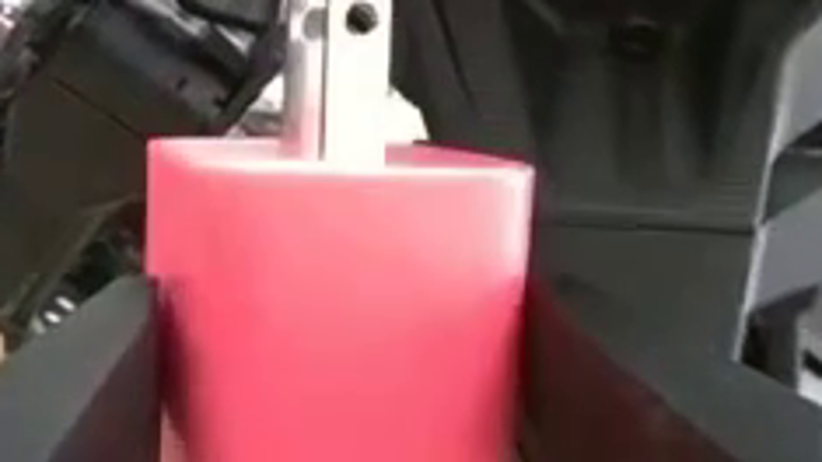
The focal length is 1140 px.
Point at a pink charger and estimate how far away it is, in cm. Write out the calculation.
Pixel: (334, 246)
Endpoints: (159, 287), (522, 287)
Span in the image = 522 − 159 = 363 px
True span ≈ 3.3 cm
Depth = focal length × true span / span in the image = 1140 × 3.3 / 363 = 10.4 cm
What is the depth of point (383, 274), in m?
0.099
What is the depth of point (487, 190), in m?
0.099
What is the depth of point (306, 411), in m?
0.099
